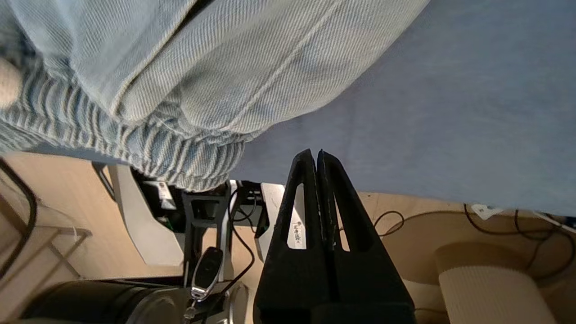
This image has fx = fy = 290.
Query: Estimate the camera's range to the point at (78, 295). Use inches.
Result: Depth: 15.6 in.
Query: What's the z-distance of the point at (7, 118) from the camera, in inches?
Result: Depth: 6.0 in.
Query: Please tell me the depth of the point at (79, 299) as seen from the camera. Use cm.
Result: The camera is 39.0 cm from the point at (79, 299).
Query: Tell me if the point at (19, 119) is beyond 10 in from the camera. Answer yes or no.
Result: no
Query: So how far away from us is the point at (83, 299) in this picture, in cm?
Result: Close to 39.0 cm.
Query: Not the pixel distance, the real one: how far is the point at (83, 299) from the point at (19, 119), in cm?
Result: Roughly 34.5 cm.
